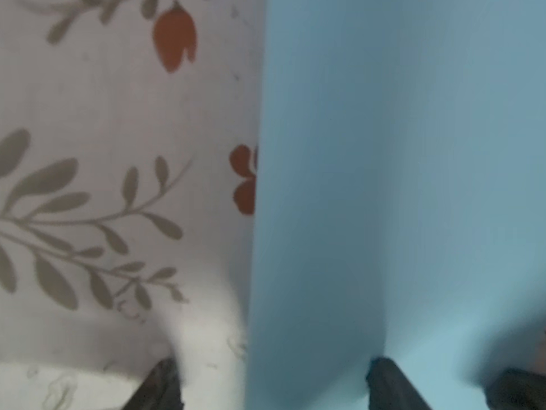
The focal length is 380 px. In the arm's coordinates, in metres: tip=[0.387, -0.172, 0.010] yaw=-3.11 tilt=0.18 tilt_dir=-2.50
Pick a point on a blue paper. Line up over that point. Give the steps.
Blue paper: pixel (397, 230)
Going straight down, the gripper lands at: (271, 364)
Offset right in the image ≈ 0.030 m
Offset up in the image ≈ 0.034 m
Image right, in the arm's axes = (cos(yaw), sin(yaw)) = (cos(-3.11), sin(-3.11)) = (-1.000, -0.032)
Image up, in the arm's axes = (-sin(yaw), cos(yaw)) = (0.032, -1.000)
Move = offset right × image right + offset up × image up = 0.030 × (-1.000, -0.032) + 0.034 × (0.032, -1.000) = (-0.029, -0.035) m
New position = tip + move = (0.387, -0.172) + (-0.029, -0.035) = (0.358, -0.207) m
Length of the move = √((-0.029)² + (-0.035)²) = 0.045 m
Already lined up (within 0.02 m)? 0.045 ≥ 0.02, so no
